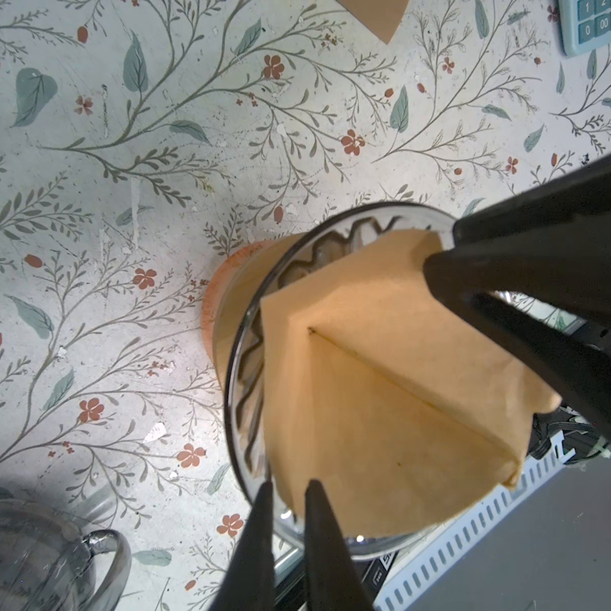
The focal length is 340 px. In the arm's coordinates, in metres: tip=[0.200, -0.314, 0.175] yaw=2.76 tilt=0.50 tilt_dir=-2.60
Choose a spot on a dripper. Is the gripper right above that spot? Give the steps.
Dripper: at (239, 403)
Spot straight below the gripper: (272, 477)
Error right in the picture ≈ -0.011 m
Error up in the picture ≈ 0.025 m
Picture right, in the arm's axes = (cos(yaw), sin(yaw)) = (cos(2.76), sin(2.76)) = (-0.928, 0.372)
Picture up, in the arm's axes = (-sin(yaw), cos(yaw)) = (-0.372, -0.928)
Move = error right · picture right + error up · picture up = -0.011 · (-0.928, 0.372) + 0.025 · (-0.372, -0.928) = (0.001, -0.027) m
New position = tip + move = (0.200, -0.314) + (0.001, -0.027) = (0.201, -0.341) m
Distance to move = √(0.001² + (-0.027)²) = 0.027 m
Lined up (within 0.02 m)? 0.027 ≥ 0.02, so no
